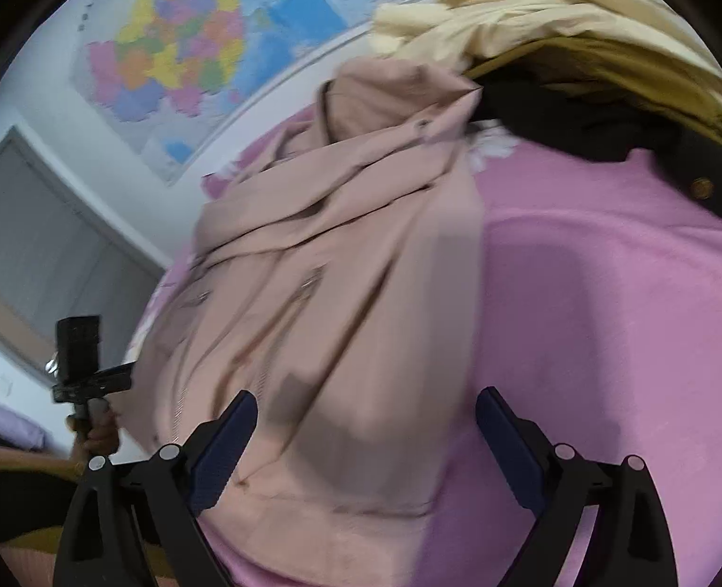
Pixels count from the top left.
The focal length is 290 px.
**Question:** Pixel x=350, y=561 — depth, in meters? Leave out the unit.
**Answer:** 0.079

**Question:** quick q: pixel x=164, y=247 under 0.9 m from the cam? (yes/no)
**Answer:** no

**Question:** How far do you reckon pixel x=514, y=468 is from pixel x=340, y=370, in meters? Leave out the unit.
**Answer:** 0.090

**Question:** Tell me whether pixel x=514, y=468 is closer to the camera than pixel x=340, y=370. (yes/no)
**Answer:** yes

